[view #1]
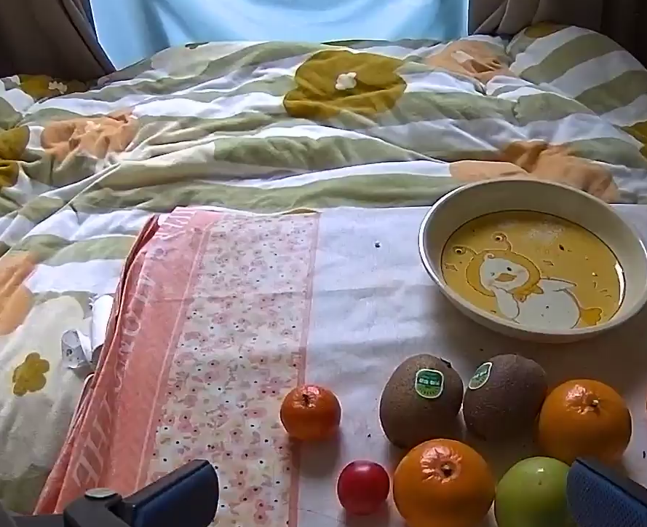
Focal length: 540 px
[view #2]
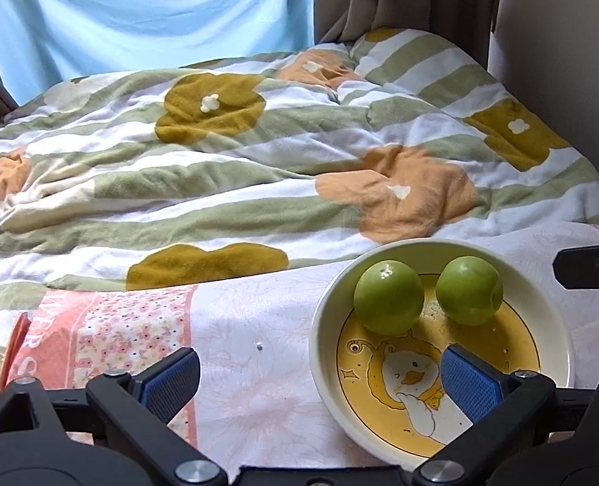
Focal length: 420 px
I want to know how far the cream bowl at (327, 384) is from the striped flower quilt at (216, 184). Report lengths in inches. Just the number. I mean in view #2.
21.9

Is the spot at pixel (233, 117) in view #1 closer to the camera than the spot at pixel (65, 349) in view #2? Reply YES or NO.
NO

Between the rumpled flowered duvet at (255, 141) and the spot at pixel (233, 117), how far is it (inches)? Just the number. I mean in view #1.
5.9

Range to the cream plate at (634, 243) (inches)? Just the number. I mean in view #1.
16.7

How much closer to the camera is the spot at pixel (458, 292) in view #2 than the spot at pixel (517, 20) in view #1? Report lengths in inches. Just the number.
38.7

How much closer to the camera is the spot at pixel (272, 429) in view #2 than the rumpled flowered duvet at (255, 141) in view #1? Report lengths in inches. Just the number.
28.4

